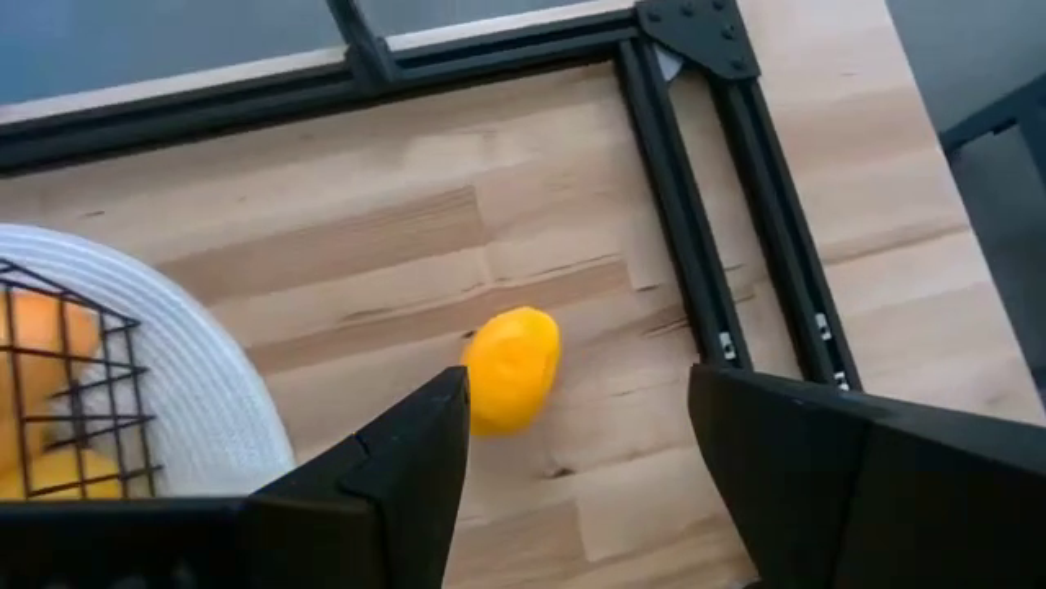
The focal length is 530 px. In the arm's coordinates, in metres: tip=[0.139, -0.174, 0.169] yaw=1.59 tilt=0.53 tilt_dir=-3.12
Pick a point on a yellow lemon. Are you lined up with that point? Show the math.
Yellow lemon: pixel (510, 359)
Where the gripper would land: (553, 387)
Error right in the image ≈ -0.021 m
Error up in the image ≈ 0.012 m
Image right, in the arm's axes = (cos(yaw), sin(yaw)) = (cos(1.59), sin(1.59)) = (-0.019, 1.000)
Image up, in the arm's axes = (-sin(yaw), cos(yaw)) = (-1.000, -0.019)
Move = error right × image right + error up × image up = -0.021 × (-0.019, 1.000) + 0.012 × (-1.000, -0.019) = (-0.012, -0.021) m
Target = tip + move = (0.139, -0.174) + (-0.012, -0.021) = (0.127, -0.195) m
Distance to move = √((-0.012)² + (-0.021)²) = 0.024 m
Lined up (within 0.02 m)? 0.024 ≥ 0.02, so no
